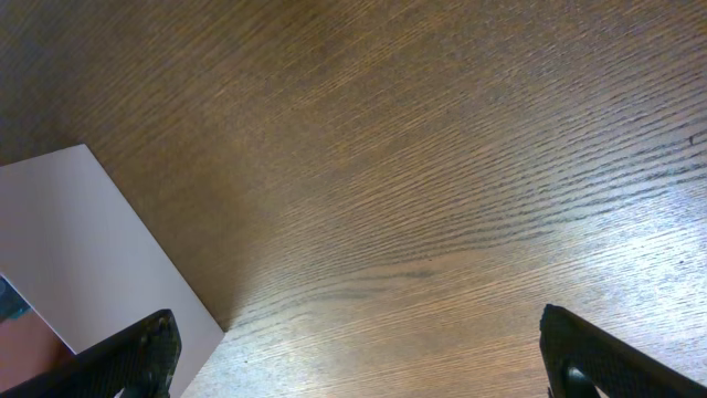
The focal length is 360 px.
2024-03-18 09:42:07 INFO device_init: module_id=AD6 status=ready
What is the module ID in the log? AD6
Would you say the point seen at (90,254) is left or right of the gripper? Left
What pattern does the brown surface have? wood grain lines
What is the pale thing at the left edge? a flat white panel
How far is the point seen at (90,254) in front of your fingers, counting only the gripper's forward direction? 12.8 cm
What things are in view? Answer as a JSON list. ["wooden surface", "white panel", "reddish-brown object", "black gripper fingers"]
